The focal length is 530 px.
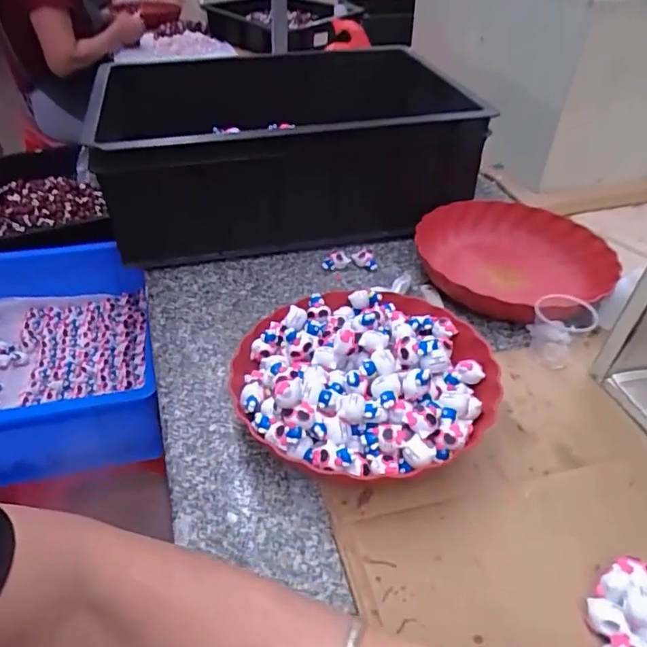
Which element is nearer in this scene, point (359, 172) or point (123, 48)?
point (359, 172)

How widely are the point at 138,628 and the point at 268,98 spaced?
2.990 feet

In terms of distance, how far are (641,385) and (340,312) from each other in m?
0.312

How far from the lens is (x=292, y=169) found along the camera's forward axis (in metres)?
0.678

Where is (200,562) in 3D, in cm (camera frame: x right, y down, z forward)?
(-7.2, 13.9, 30.9)

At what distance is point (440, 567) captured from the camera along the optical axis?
1.311 ft

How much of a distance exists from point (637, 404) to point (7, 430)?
0.736 m

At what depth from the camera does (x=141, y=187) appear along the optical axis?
64.7 cm

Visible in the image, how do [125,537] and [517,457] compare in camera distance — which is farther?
[517,457]

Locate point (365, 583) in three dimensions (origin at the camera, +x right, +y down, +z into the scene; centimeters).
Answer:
(3.1, 19.2, 39.0)

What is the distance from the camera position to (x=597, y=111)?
0.851 metres

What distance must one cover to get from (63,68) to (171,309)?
1335mm

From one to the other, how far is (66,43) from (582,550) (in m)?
1.815

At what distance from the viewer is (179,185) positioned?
2.176 ft

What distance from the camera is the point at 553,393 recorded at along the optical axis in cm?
54.5

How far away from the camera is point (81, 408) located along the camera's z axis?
0.680m

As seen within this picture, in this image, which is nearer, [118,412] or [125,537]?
[125,537]

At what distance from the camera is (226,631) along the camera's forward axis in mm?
279

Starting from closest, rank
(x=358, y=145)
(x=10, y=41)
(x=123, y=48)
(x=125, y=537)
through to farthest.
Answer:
(x=125, y=537) → (x=358, y=145) → (x=10, y=41) → (x=123, y=48)

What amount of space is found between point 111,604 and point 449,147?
2.071 ft

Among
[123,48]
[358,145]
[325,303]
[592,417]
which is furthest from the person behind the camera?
[123,48]

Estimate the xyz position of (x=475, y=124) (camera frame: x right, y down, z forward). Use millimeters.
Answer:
(198, -260, 690)

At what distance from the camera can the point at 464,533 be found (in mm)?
422
